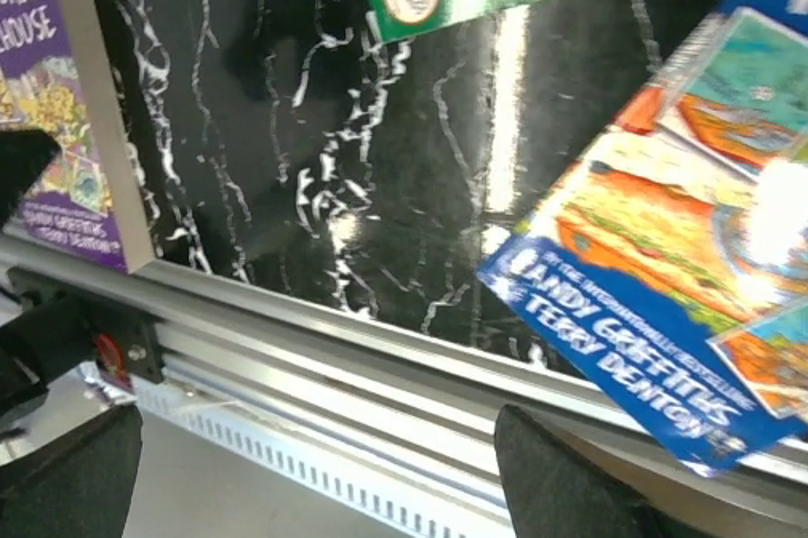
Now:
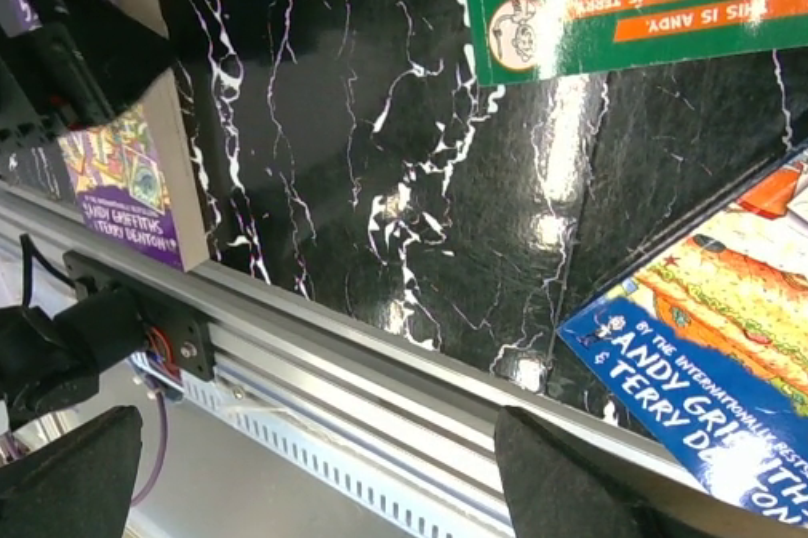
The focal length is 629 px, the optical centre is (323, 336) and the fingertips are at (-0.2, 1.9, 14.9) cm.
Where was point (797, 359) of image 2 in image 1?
[686, 267]
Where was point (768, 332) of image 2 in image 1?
[658, 245]
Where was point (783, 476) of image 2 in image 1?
[690, 386]
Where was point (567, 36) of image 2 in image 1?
out of view
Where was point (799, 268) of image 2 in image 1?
[675, 178]
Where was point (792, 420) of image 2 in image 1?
[690, 328]
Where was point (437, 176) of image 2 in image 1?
[356, 142]
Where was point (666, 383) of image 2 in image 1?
[579, 310]
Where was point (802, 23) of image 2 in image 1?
out of view
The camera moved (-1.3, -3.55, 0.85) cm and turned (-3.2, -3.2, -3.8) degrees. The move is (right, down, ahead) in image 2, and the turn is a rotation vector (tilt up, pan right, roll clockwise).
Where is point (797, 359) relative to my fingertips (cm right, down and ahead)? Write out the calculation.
Match in image 1: (686, 267)
Lens distortion: small
With the camera's turn undone = (686, 267) rotated by (3.2, 3.2, 3.8) degrees = (742, 255)
Parallax in y = 255 − 359 = -104 px
Pixels from centre = 255 − 336 = -81 px
Depth = (focal length × move down − pixels from centre × move ahead) ÷ parallax = (629 × (-3.55) − (-81) × 0.85) ÷ (-104) = (-2232.95 − (-68.85)) ÷ (-104) = -2164.1 ÷ (-104) = 20.8 cm
Right of the camera ≈ 15.9 cm
Down from the camera ≈ 0.8 cm
Offset = (right, down, depth) − fingertips = (15.9, 0.8, 20.8) − (-0.2, 1.9, 14.9) = (16.1, -1.1, 5.9) cm
Between the fingers? no
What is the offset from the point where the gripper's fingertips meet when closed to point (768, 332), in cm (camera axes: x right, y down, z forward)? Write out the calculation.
Match in image 1: (658, 245)
Lens distortion: small
With the camera's turn undone = (658, 245) rotated by (3.2, 3.2, 3.8) degrees = (715, 230)
Parallax in y = 230 − 332 = -102 px
Pixels from centre = 230 − 336 = -106 px
Depth = (focal length × move down − pixels from centre × move ahead) ÷ parallax = (629 × (-3.55) − (-106) × 0.85) ÷ (-102) = (-2232.95 − (-90.1)) ÷ (-102) = -2142.85 ÷ (-102) = 21.0 cm
Right of the camera ≈ 15.1 cm
Down from the camera ≈ -0.2 cm
Offset = (right, down, depth) − fingertips = (15.1, -0.2, 21.0) − (-0.2, 1.9, 14.9) = (15.3, -2.1, 6.1) cm
Between the fingers? no
